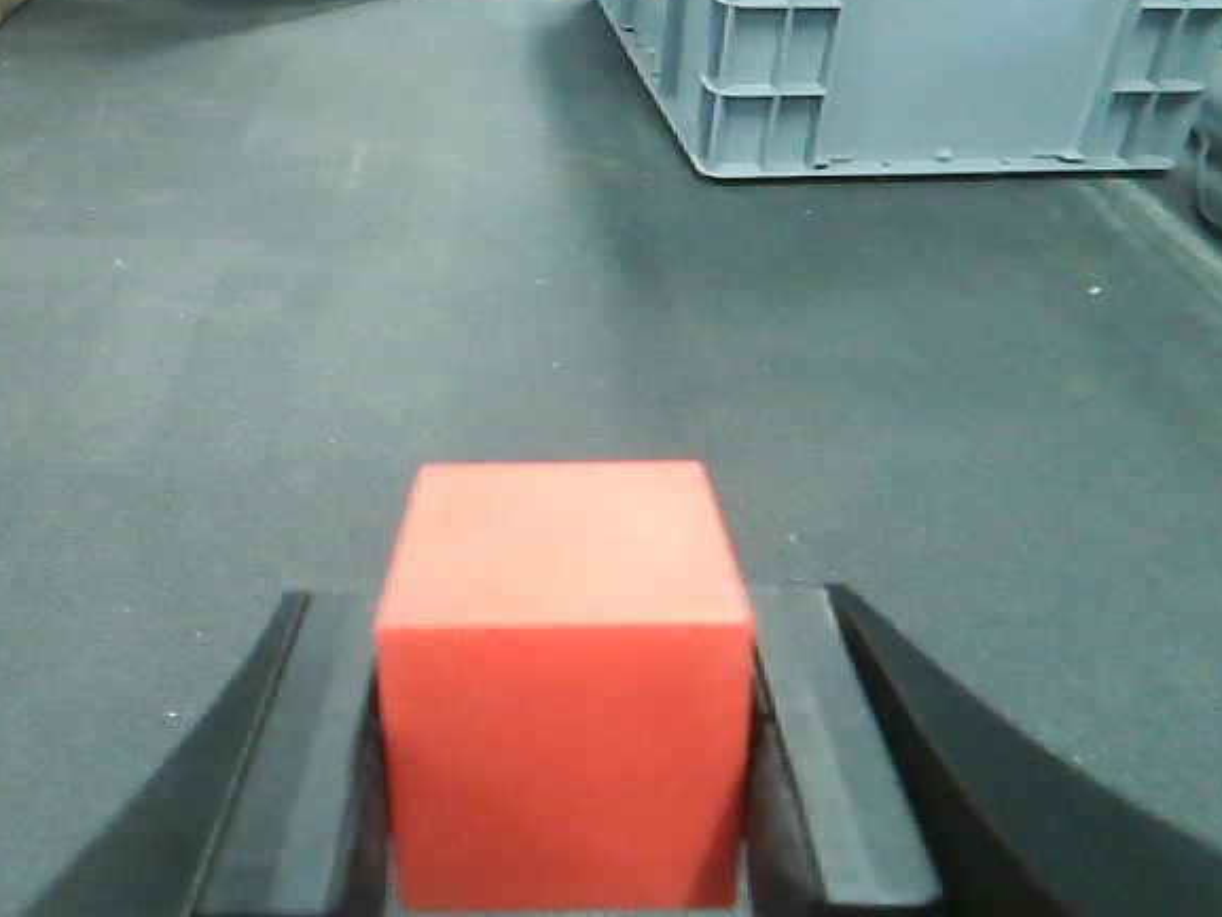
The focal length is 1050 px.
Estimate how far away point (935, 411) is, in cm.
58.5
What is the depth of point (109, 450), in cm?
53.4
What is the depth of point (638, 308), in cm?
67.7
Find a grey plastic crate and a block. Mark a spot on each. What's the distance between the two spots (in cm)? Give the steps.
Grey plastic crate: at (818, 37), depth ≈ 78.4 cm
Block: at (564, 630), depth ≈ 9.3 cm
Gap across the image ≈ 33.5 cm
Depth gap = 78.4 - 9.3 = 69.1 cm
Straight-line distance = √(gap across the image² + depth gap²) = √(33.5² + 69.1²) = 76.8 cm
